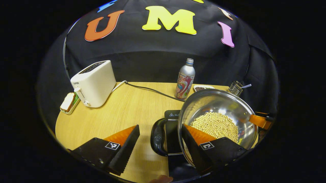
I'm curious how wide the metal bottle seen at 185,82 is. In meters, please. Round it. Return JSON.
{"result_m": 0.06}

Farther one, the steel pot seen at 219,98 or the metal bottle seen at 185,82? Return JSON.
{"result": "metal bottle"}

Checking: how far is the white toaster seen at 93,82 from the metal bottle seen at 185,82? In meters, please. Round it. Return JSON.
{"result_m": 0.34}

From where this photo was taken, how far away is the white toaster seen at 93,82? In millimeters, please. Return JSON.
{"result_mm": 206}

